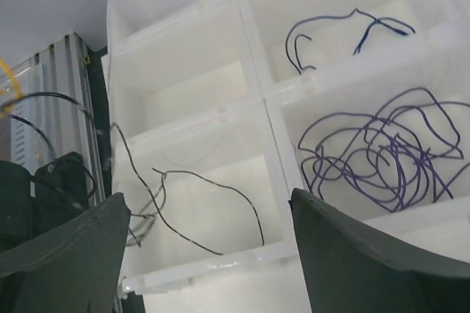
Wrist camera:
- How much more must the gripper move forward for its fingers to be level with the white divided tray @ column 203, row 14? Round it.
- 24 cm more.
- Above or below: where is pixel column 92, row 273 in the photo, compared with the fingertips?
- In the photo, pixel column 92, row 273 is below the fingertips.
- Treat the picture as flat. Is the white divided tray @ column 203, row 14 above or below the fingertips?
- The white divided tray @ column 203, row 14 appears above the fingertips in the picture.
